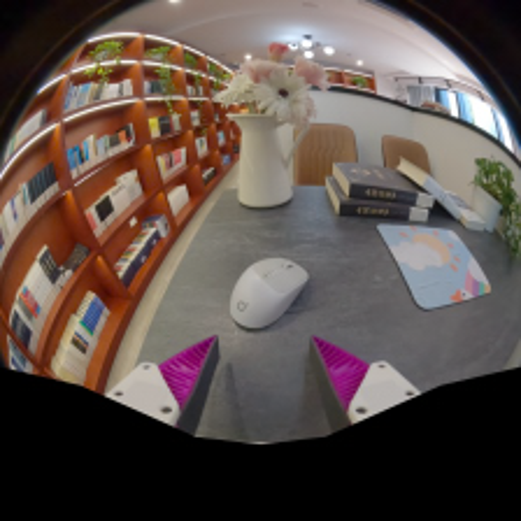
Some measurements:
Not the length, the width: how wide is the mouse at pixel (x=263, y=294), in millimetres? Best guess: 62 millimetres.
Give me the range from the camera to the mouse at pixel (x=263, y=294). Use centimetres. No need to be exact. Looks like 21 centimetres.
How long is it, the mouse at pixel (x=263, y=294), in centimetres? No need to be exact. Probably 9 centimetres.
